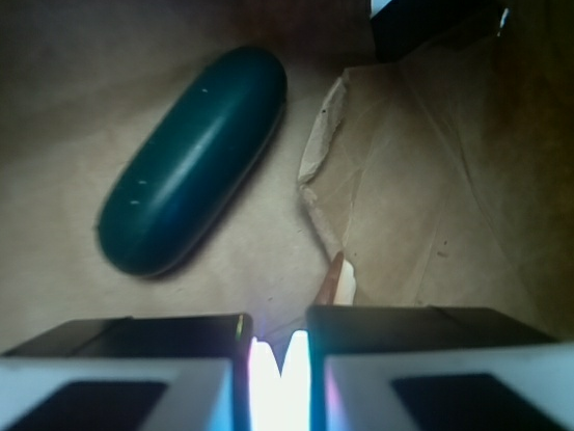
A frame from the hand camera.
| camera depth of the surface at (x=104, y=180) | 10 cm |
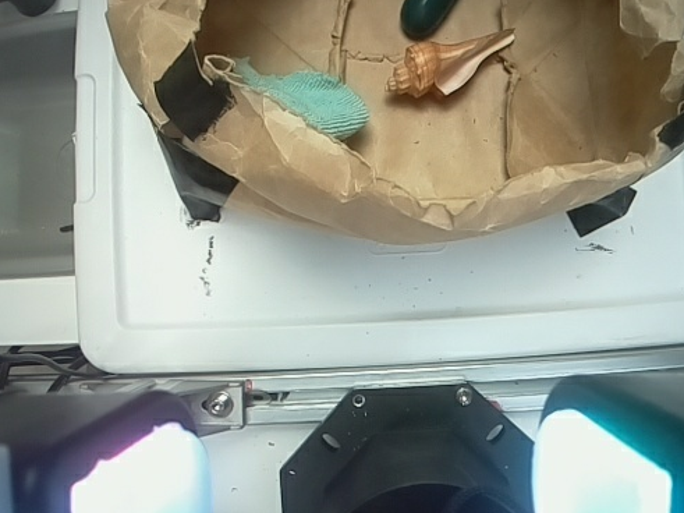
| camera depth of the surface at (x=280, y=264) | 28 cm |
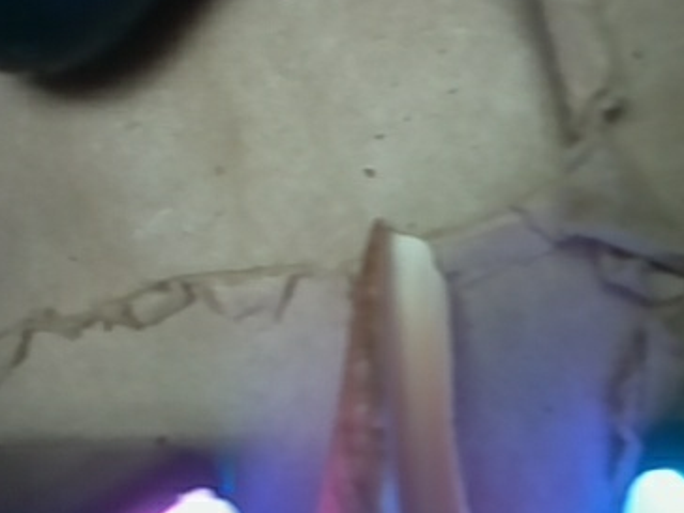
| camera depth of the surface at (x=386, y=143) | 6 cm |
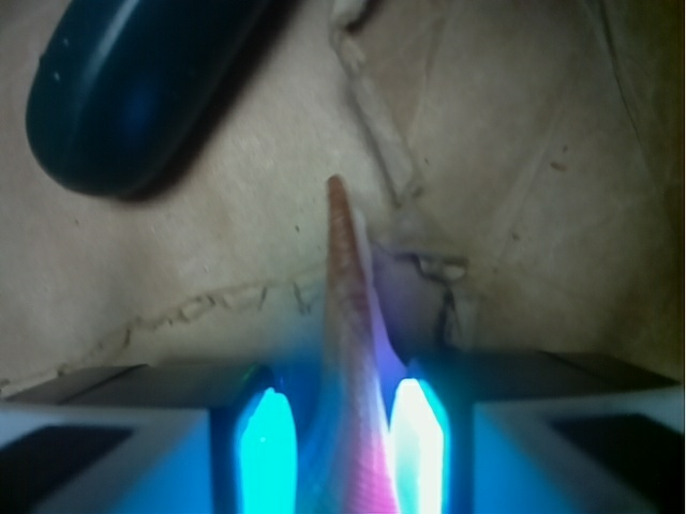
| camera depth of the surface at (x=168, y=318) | 7 cm |
